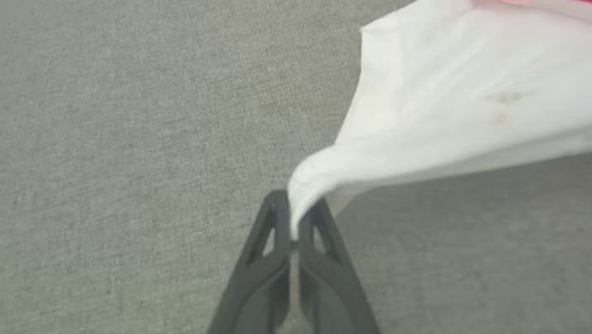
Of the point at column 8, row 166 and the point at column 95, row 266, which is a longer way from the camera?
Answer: The point at column 8, row 166.
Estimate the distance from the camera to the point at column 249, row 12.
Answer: About 24.1 cm.
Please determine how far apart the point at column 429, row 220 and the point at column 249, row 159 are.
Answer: About 7.7 cm.
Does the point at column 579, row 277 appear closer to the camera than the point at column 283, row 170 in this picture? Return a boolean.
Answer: True
